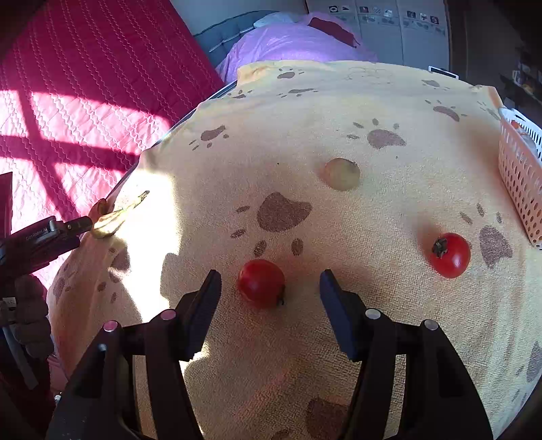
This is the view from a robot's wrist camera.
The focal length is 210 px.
What is the Euclidean distance between the yellow towel seen at [305, 327] and the pale round fruit seen at [341, 173]? Report lengths in centimetres.
11.1

which of the tomato seen at [261, 283] and the pale round fruit seen at [341, 173] does the camera see from farther away
pale round fruit

I'm about to grab the tomato seen at [261, 283]. How wide is it? Report lengths in centimetres.
2.9

